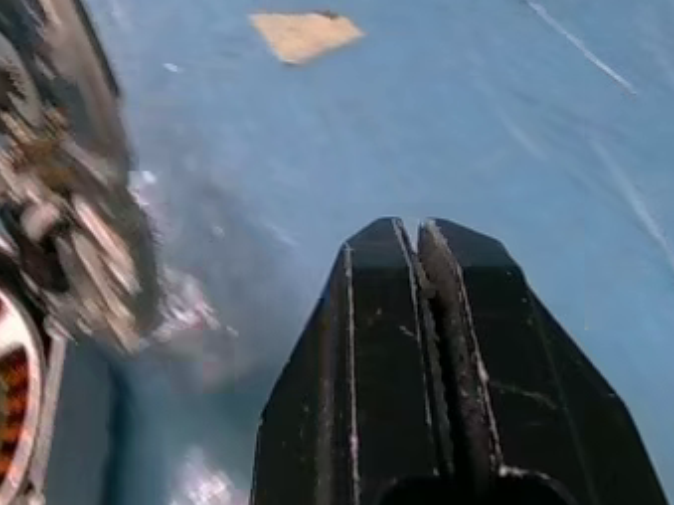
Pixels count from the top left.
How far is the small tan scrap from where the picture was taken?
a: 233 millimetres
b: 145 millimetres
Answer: a: 233 millimetres
